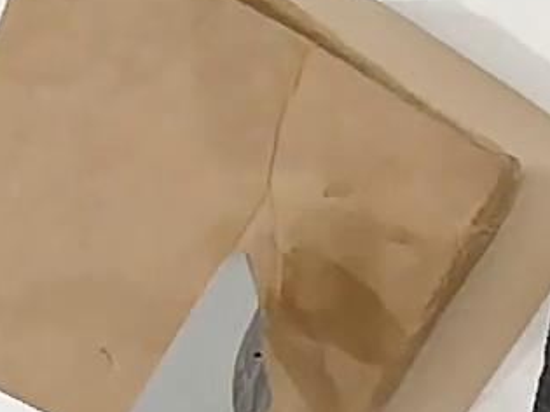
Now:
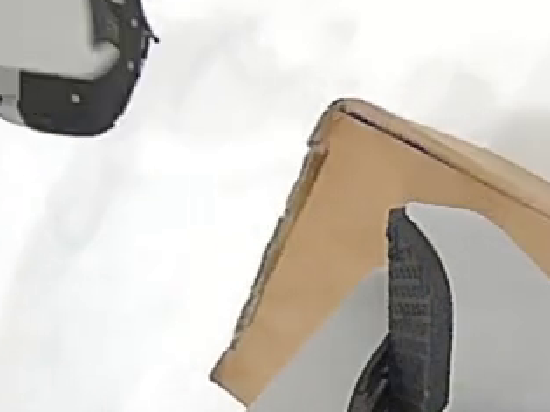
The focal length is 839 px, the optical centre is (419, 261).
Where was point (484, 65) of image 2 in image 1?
out of view
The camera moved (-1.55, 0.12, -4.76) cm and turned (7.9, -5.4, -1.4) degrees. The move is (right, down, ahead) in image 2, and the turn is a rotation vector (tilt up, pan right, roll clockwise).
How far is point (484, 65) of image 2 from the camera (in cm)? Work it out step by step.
Same point in image 1: out of view, so can't triangulate
Estimated depth ≈ 28.0 cm
